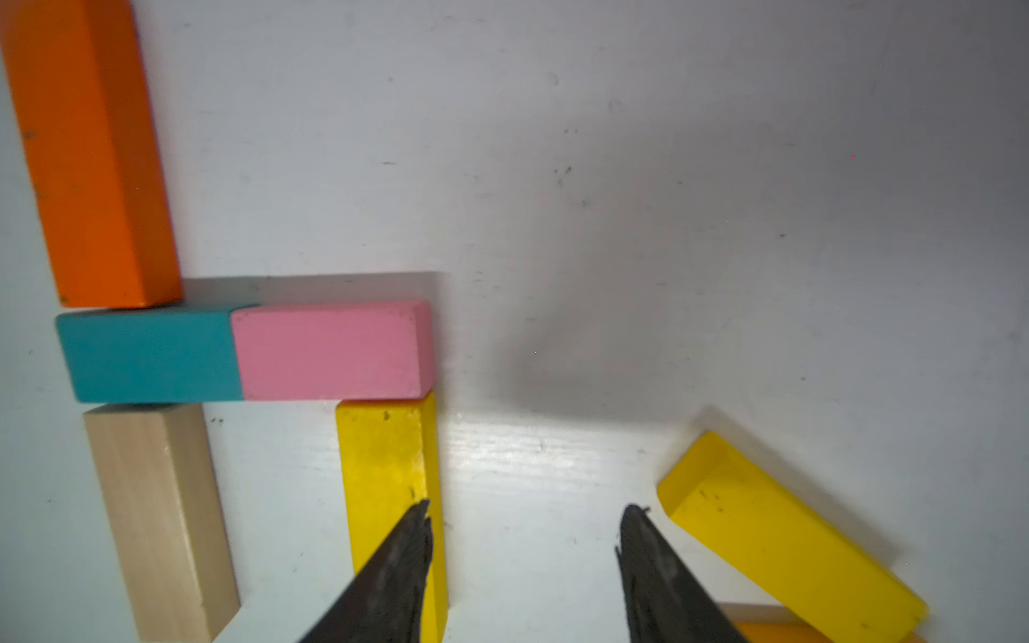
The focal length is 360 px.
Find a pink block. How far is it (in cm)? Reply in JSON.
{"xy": [323, 351], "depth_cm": 11.3}
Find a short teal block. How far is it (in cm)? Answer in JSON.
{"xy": [155, 356], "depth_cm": 11.6}
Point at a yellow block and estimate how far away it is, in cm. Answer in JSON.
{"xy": [720, 496], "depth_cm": 11.6}
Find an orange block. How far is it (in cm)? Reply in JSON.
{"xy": [94, 164], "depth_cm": 10.5}
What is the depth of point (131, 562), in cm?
13.2
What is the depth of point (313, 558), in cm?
14.3
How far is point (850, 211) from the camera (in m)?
0.113
